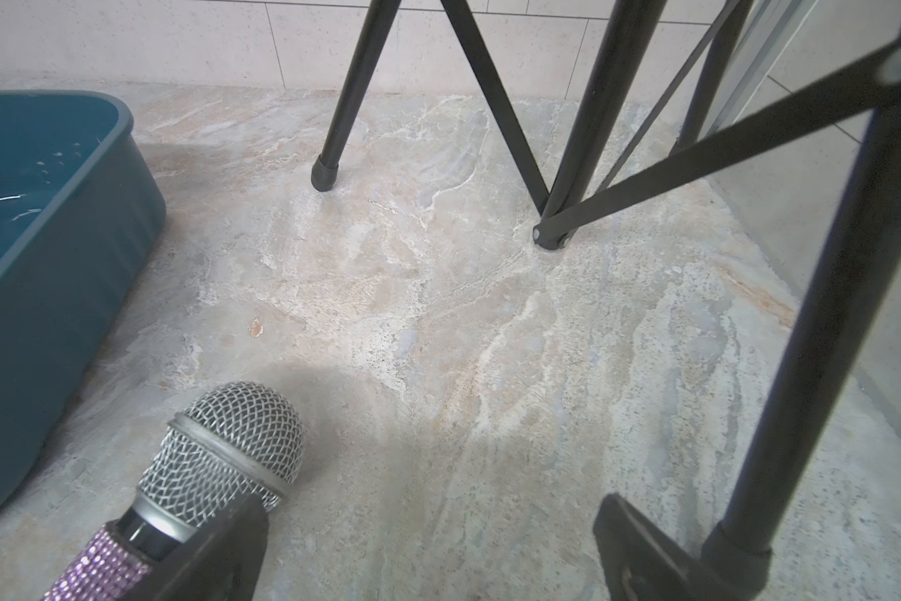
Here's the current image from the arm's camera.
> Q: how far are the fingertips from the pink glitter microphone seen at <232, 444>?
0.069 m
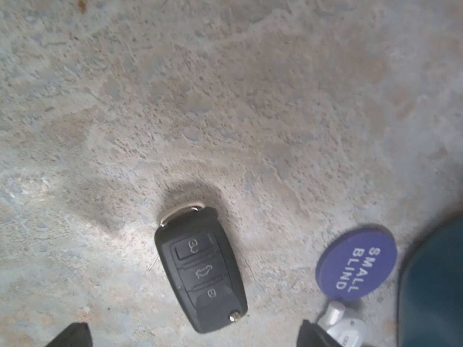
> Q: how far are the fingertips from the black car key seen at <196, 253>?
0.029 m
